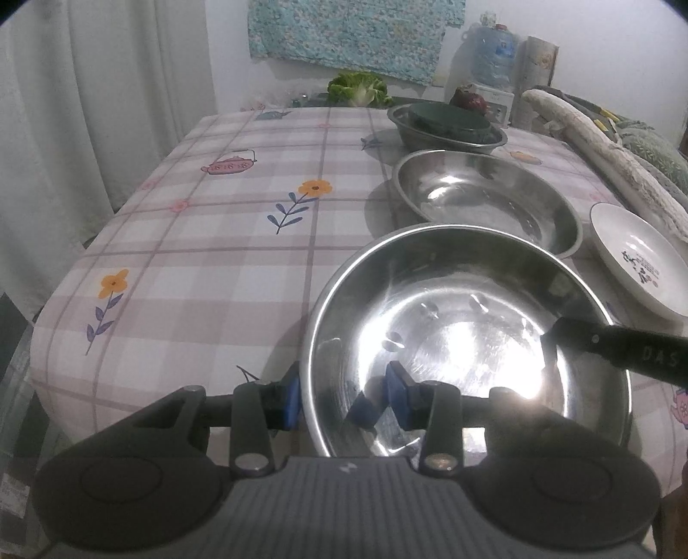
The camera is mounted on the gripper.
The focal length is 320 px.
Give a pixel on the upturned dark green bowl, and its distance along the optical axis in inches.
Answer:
x=451, y=118, 14.5 inches
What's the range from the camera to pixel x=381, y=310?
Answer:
Roughly 7.4 inches from the viewpoint.
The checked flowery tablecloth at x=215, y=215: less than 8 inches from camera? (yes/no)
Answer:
No
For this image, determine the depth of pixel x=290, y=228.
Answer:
Roughly 11.1 inches from the viewpoint.
